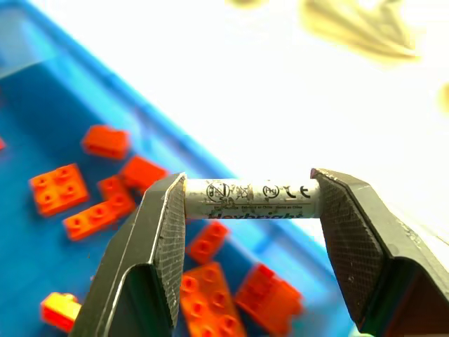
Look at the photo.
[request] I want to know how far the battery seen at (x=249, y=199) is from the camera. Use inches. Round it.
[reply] 4 inches from the camera.
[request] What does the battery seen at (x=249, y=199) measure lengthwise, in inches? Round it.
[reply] Looks like 2 inches.
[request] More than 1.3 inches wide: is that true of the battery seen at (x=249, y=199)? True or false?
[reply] False
